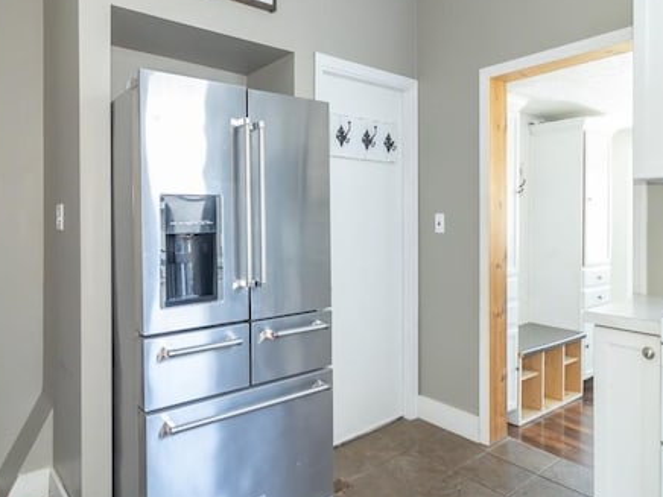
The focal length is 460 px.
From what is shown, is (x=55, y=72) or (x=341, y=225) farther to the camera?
(x=341, y=225)

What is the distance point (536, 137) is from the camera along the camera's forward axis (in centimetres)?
433

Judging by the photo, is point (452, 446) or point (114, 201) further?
point (452, 446)

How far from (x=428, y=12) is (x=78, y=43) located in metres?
2.27

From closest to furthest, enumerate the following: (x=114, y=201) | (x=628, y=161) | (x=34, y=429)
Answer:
(x=114, y=201)
(x=34, y=429)
(x=628, y=161)

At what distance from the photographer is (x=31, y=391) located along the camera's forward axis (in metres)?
2.38

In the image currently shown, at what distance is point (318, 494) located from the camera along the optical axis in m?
2.19

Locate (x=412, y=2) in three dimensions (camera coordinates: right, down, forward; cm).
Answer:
(55, -171, 313)

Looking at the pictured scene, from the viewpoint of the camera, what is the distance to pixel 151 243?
1.65 m

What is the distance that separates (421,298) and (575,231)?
173 centimetres

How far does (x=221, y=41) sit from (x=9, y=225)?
4.82ft

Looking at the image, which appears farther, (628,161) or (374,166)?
(628,161)

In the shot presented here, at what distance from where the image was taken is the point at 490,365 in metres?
2.91

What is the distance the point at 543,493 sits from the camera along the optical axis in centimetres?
247

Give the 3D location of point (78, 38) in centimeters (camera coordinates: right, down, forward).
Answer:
(-105, -87, 177)

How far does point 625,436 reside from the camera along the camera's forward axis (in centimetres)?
181

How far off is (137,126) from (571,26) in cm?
221

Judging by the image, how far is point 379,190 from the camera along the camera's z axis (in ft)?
10.1

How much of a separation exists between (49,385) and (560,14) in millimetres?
3315

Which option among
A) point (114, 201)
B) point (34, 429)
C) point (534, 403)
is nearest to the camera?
point (114, 201)

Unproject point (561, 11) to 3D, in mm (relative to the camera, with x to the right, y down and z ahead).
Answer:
(1200, -1251, 2441)

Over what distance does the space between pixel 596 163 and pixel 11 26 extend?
4.44m

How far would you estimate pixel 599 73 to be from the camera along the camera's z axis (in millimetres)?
3309
